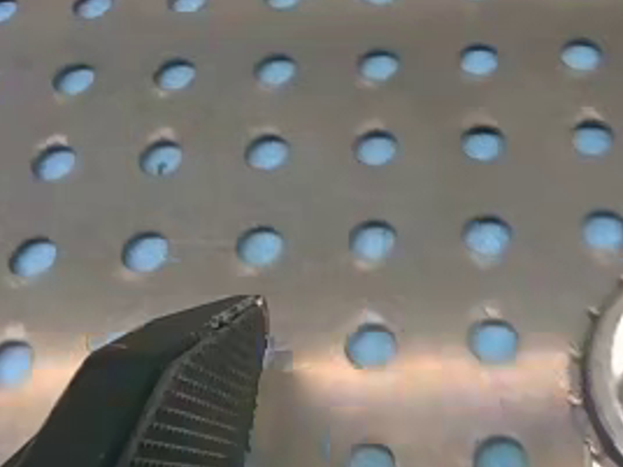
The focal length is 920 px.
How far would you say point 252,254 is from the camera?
0.129 metres

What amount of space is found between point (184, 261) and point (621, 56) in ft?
0.236

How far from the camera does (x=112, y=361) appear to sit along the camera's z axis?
0.081 meters

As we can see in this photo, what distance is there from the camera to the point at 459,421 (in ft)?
0.363

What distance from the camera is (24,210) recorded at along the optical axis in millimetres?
139

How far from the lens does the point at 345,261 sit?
0.413 feet

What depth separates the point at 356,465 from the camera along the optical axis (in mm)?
110

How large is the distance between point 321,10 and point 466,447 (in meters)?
0.077

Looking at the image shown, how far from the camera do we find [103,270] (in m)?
0.132

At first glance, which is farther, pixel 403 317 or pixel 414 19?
pixel 414 19

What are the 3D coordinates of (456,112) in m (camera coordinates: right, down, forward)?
(0.022, -0.018, 0.135)

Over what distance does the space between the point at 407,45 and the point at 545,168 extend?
3.2cm

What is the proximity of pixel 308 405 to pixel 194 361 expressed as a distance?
0.036 m

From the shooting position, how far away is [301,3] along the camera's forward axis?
0.500ft

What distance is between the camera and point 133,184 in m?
0.138

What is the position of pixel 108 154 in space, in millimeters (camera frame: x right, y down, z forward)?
(-29, -12, 142)

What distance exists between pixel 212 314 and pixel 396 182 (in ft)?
0.151

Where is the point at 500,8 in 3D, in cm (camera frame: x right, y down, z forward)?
(3.0, -3.6, 14.4)

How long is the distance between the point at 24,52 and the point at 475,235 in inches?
3.17
